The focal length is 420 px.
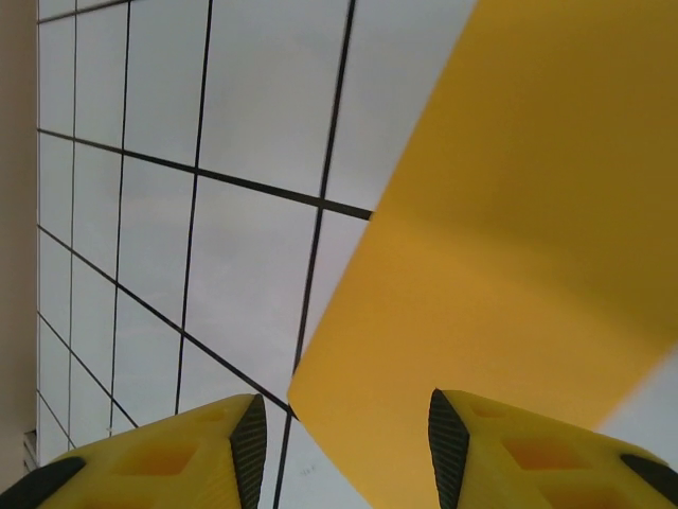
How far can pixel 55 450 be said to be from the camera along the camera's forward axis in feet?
1.568

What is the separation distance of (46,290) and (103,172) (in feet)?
0.681

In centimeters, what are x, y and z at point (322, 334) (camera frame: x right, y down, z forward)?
(-0.7, 3.3, 18.3)

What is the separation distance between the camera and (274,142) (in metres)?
0.194

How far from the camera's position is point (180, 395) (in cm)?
26.9

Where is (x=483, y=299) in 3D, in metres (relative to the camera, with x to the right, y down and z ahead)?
(0.047, 0.013, 0.134)

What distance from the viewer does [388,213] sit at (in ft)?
0.511

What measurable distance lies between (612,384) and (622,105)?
2.90 inches

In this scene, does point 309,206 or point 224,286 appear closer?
point 309,206

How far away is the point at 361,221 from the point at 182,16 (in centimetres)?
17.4

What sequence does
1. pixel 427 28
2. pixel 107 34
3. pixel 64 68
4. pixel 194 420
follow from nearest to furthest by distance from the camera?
pixel 194 420, pixel 427 28, pixel 107 34, pixel 64 68

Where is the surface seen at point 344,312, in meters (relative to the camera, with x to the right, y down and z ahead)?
(0.003, 0.022, 0.173)

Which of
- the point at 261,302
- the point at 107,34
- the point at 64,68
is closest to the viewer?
the point at 261,302

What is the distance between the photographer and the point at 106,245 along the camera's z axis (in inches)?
13.05

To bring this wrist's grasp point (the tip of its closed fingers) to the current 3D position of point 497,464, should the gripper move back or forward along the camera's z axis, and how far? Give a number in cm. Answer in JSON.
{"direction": "back", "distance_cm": 3.2}

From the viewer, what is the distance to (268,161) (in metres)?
0.198

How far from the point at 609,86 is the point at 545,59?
0.063 ft

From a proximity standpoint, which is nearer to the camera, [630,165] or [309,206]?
[630,165]

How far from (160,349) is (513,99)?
0.851 ft

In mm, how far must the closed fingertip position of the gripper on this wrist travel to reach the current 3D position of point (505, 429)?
35

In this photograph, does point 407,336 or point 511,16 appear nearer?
point 511,16

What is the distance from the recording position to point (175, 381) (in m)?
0.273

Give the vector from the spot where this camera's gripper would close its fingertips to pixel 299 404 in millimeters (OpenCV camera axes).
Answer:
(-21, 34, 103)

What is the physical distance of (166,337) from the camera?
27.5cm

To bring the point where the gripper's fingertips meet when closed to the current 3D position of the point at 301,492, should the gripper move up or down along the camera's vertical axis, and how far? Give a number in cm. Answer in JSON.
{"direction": "down", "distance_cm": 7.7}

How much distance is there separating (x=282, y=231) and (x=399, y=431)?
0.099m

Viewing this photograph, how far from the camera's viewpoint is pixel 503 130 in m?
0.126
